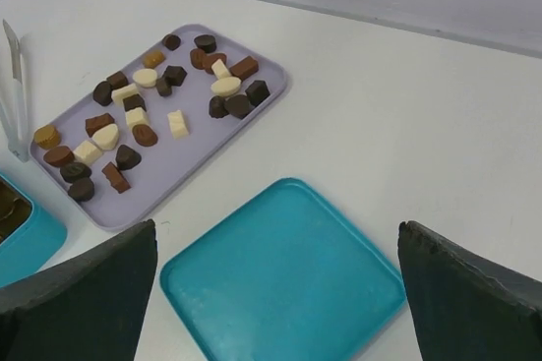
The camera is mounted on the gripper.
fingertip distance (the purple tray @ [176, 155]):
0.393 meters.
